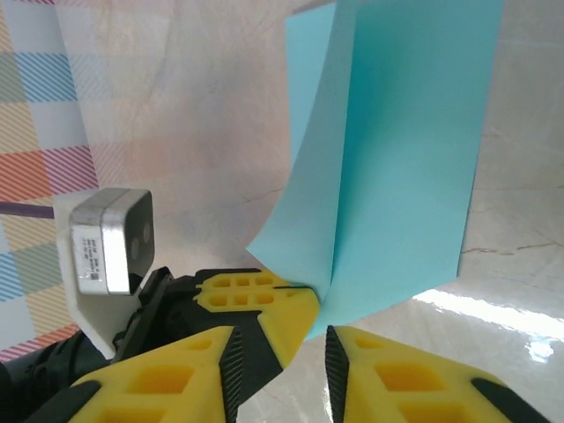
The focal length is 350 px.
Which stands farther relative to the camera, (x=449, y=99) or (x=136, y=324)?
(x=136, y=324)

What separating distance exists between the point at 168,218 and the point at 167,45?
17.5 cm

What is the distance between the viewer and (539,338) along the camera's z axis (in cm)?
11.2

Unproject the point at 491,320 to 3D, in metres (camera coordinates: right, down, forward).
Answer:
(0.077, 0.039, 0.124)

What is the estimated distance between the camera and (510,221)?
111mm

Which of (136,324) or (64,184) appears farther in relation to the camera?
(64,184)

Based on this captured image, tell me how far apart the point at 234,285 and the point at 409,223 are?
0.329 feet

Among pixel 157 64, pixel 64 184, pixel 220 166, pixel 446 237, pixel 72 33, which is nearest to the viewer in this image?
pixel 446 237

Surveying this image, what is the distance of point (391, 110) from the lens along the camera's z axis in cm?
13.6

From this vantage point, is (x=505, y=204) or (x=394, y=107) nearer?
(x=505, y=204)

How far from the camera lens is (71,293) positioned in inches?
6.07

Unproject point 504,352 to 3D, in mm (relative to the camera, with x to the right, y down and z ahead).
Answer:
(81, 50, 123)

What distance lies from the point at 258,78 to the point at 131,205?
3.93 inches

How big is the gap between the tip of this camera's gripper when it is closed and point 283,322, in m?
0.081

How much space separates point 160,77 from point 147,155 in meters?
0.106

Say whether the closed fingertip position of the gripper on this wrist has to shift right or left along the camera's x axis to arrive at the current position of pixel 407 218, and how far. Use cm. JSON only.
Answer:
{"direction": "right", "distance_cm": 5.2}

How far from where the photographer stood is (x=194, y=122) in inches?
10.82

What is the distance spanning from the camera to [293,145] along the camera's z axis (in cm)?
18.5

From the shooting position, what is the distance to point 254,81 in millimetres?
200

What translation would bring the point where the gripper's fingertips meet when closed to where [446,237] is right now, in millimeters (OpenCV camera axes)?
(62, -26, 37)

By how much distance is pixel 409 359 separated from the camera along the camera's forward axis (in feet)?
0.226

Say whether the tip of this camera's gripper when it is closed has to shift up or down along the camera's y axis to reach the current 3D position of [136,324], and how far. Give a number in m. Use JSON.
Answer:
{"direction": "down", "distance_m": 0.021}

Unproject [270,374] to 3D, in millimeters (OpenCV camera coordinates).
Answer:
(-3, 81, 173)

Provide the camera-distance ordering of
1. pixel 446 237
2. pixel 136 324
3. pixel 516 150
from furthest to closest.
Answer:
pixel 136 324
pixel 446 237
pixel 516 150

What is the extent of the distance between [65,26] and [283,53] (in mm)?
582

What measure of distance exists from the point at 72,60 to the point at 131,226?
0.592 metres

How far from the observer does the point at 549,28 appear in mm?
93
